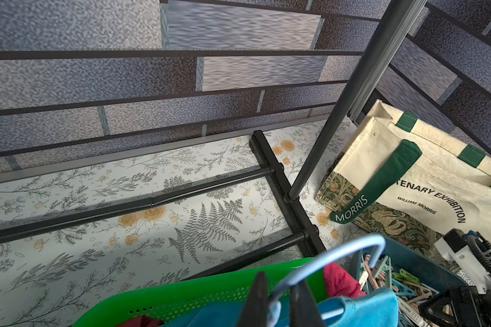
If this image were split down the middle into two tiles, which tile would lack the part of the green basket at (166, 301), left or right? Right.
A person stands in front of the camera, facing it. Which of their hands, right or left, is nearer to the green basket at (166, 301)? Right.
